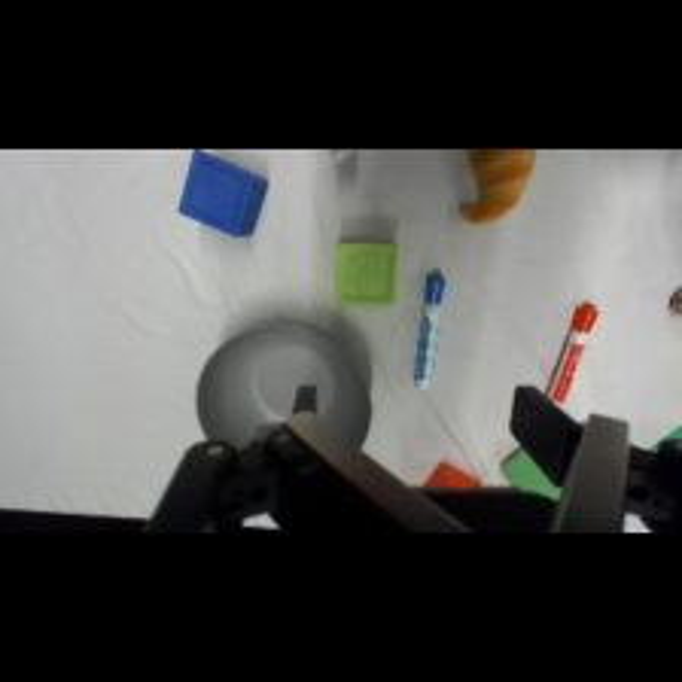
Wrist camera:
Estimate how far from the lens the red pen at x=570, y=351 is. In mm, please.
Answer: 376 mm.
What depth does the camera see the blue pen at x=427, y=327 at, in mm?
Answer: 378 mm.
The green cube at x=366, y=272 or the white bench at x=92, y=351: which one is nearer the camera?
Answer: The green cube.
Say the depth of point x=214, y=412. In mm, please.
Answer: 387 mm.
